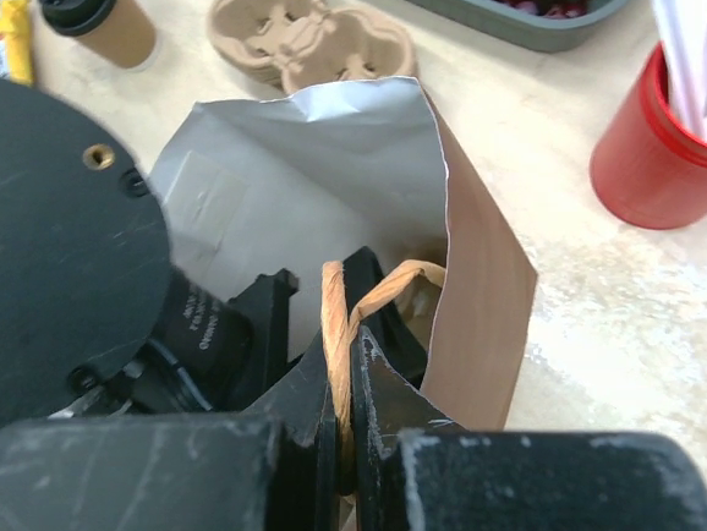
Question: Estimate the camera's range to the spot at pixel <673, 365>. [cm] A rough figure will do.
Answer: Around 38 cm

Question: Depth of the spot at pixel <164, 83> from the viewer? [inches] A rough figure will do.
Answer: Around 22 in

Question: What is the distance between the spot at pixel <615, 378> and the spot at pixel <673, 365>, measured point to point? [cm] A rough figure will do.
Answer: Around 4 cm

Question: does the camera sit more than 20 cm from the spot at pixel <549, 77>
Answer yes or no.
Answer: Yes

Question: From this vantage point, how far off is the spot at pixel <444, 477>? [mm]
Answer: Around 31 mm

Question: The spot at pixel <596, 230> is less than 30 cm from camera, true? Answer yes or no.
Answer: No

